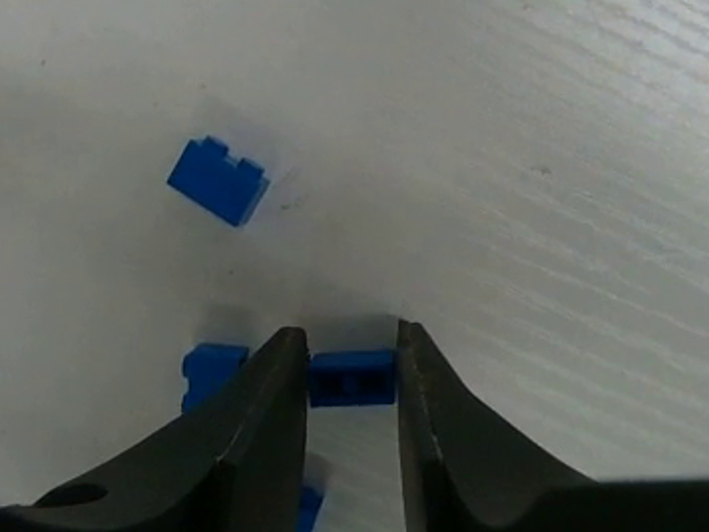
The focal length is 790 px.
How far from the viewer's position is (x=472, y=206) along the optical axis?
14.7 centimetres

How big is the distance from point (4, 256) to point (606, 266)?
0.119 meters

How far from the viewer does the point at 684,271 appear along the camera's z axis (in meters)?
0.143

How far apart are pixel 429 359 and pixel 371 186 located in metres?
0.040

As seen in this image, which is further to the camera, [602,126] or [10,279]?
[10,279]

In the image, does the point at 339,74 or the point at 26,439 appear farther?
the point at 26,439

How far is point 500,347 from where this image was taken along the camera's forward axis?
0.493ft

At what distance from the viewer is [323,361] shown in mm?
149

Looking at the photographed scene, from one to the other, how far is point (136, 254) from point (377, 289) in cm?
4.8

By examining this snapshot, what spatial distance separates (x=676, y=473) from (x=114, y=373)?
11.3cm

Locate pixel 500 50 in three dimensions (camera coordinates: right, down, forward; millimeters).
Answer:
(27, -39, 141)

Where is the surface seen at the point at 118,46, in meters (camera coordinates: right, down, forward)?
(-0.045, -0.042, 0.151)

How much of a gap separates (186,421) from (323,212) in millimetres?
62

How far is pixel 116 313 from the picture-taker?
160 mm

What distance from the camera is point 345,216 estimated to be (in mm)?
150

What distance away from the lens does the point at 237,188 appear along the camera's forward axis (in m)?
0.149

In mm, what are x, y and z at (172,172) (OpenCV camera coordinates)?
(-35, -18, 153)

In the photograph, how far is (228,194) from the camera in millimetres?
149

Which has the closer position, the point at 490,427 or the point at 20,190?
the point at 490,427

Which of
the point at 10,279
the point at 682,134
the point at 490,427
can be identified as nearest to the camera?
the point at 490,427

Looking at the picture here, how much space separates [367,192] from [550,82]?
3.9cm

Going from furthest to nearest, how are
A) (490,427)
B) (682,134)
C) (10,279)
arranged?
(10,279)
(682,134)
(490,427)

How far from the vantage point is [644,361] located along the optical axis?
0.482 ft
